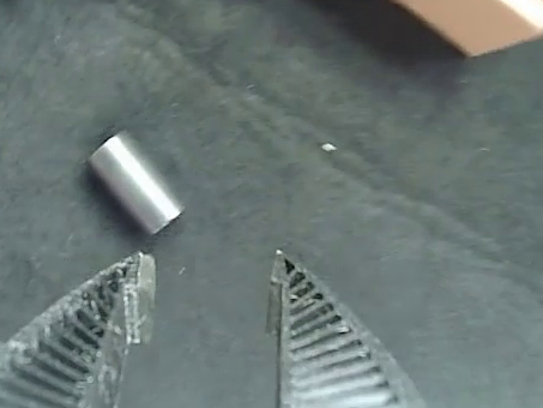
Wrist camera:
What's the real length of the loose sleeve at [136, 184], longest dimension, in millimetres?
I'd say 36 millimetres.
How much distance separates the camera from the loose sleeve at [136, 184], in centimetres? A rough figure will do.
I'd say 19 centimetres.
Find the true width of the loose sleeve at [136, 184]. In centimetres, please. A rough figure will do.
2 centimetres
